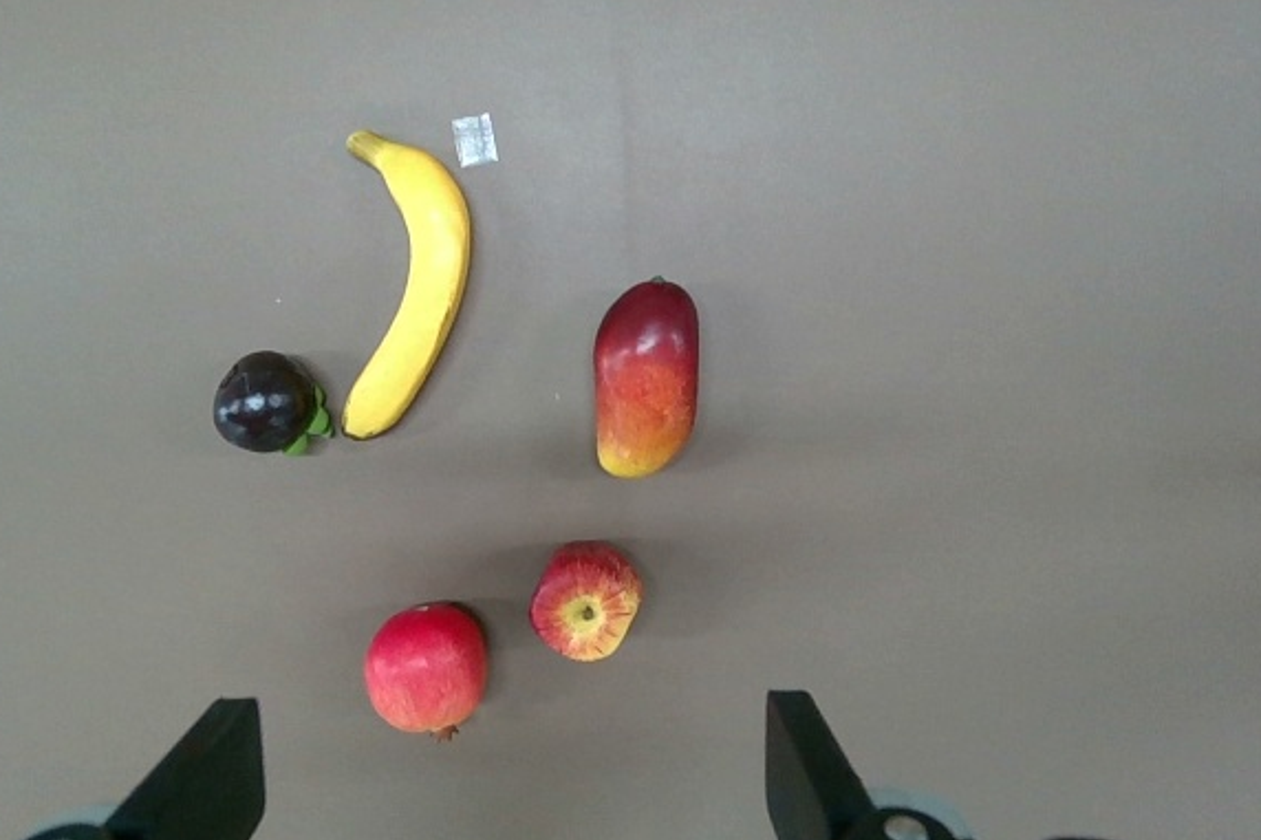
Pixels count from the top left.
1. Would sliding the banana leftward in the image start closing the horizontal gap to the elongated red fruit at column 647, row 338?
No.
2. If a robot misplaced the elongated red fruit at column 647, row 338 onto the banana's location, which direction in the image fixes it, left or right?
Right.
